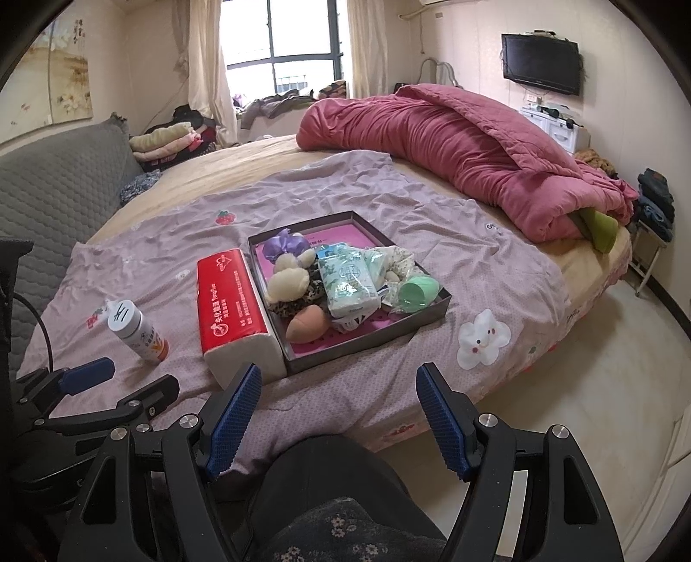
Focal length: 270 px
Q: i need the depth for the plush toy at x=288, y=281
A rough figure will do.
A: 12 in.
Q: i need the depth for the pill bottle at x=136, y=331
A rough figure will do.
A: 11 in.
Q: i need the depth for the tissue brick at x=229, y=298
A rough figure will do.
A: 11 in.
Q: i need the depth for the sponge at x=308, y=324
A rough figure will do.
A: 12 in.
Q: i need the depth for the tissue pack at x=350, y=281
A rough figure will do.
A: 12 in.
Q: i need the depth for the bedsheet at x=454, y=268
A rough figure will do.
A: 16 in.
